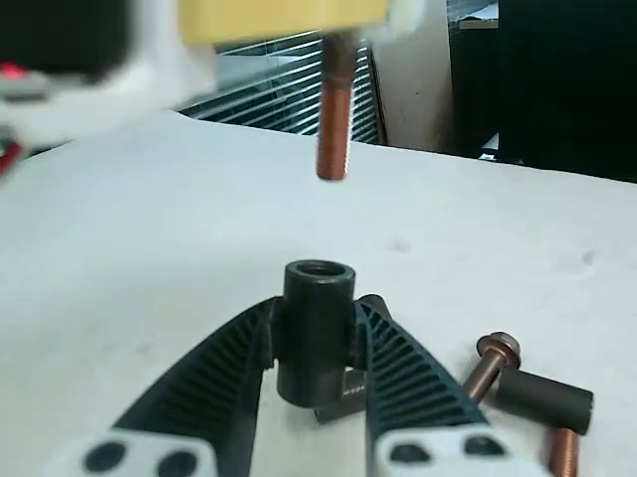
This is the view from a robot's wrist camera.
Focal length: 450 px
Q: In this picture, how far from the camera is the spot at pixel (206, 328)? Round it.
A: 0.25 metres
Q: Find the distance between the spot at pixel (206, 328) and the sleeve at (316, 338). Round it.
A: 0.15 metres
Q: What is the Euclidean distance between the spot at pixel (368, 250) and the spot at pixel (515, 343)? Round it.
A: 0.13 metres
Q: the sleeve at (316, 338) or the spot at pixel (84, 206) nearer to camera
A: the sleeve at (316, 338)
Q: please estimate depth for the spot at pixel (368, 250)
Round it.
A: 0.32 metres
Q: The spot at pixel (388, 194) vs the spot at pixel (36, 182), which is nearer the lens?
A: the spot at pixel (388, 194)
